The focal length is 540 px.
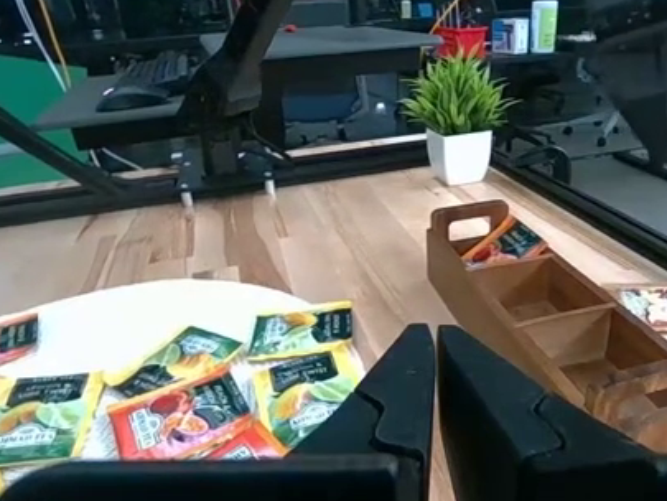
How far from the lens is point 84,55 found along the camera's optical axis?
10.741 feet

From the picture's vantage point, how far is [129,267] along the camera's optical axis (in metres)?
0.554

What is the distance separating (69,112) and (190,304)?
2.630 feet

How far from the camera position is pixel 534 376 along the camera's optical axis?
0.909 ft

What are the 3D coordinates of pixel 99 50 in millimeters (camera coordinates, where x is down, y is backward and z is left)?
(-1170, -3265, 1354)

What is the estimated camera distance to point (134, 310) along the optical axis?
460mm

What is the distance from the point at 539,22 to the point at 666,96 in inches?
95.68

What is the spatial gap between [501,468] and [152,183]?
29.19 inches

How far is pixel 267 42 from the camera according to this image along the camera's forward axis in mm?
631

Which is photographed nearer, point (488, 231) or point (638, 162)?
point (488, 231)

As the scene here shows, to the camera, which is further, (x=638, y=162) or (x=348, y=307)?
(x=638, y=162)

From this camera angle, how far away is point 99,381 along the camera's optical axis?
1.219ft

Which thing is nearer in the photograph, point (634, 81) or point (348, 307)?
point (634, 81)

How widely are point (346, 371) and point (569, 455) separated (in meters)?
0.306

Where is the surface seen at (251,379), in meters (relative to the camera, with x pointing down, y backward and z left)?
(0.085, -0.356, 0.053)

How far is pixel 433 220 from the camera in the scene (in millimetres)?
441

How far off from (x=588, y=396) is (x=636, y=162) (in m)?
3.656

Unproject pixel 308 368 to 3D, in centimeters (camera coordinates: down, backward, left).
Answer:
(7.9, -36.2, 1.6)

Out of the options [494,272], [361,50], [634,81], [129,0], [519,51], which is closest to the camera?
[634,81]

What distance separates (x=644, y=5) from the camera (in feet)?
1.006

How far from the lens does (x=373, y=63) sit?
3.071ft

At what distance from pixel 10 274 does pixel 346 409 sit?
593 mm

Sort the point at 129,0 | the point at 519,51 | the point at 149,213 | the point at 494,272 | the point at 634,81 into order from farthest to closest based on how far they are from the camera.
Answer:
the point at 129,0 > the point at 519,51 > the point at 149,213 > the point at 494,272 > the point at 634,81
